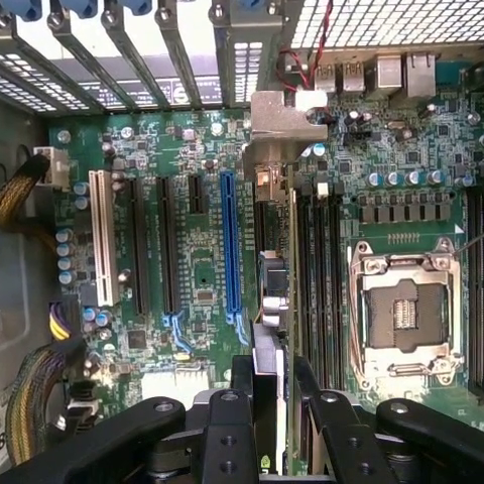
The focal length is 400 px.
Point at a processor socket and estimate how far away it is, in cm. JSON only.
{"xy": [404, 294], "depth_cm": 26.5}
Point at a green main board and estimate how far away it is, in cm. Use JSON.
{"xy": [157, 151], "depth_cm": 25.9}
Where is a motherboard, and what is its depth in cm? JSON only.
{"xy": [404, 184], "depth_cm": 26.2}
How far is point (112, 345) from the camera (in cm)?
26.7
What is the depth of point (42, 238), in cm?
25.0
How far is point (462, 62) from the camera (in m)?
0.246
